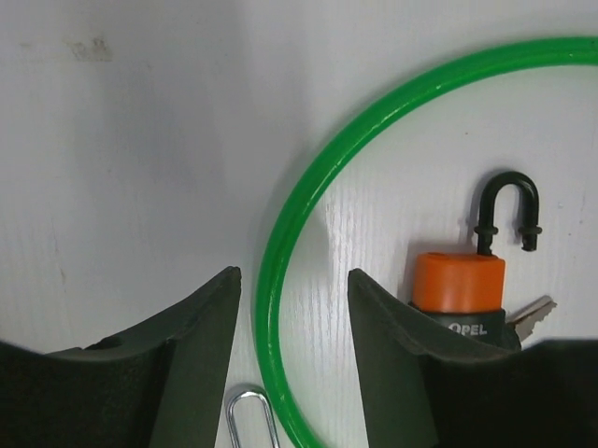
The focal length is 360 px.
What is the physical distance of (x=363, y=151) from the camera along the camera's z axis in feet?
0.562

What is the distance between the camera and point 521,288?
0.642 feet

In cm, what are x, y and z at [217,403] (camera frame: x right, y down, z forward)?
(-2.5, 5.2, 10.8)

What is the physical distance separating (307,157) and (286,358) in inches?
4.15

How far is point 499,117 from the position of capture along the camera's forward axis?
17.3cm

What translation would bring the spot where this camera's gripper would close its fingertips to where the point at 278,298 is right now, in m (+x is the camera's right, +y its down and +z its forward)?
(-0.007, 0.015, 0.027)

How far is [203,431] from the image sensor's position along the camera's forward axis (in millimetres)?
93

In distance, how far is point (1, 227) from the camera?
16.5cm

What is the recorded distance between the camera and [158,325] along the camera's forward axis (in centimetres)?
8.7

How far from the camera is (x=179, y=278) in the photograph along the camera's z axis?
17.7 centimetres

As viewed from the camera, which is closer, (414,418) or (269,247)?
(414,418)

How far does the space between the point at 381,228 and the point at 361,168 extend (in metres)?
0.032

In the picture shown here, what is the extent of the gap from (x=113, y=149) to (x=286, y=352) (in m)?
0.130

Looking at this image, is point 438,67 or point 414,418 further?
point 438,67

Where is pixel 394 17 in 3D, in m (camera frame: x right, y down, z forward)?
(0.041, -0.094, 0.159)

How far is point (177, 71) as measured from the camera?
0.157 m

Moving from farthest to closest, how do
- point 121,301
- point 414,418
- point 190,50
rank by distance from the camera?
point 121,301 → point 190,50 → point 414,418

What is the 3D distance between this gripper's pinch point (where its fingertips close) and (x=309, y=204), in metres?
0.035

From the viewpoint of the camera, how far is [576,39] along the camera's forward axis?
16.4 cm

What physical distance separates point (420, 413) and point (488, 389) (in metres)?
0.021

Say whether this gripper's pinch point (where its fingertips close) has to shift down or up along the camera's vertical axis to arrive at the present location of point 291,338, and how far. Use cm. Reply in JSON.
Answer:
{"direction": "down", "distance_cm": 3.8}

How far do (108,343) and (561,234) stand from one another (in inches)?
8.38

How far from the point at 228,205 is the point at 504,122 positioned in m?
0.139

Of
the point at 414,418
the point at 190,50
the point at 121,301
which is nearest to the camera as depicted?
the point at 414,418

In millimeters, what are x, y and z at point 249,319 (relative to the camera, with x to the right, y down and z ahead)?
(-27, 46, 185)

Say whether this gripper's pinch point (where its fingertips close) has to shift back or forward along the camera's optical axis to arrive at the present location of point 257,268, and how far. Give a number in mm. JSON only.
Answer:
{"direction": "forward", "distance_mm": 30}
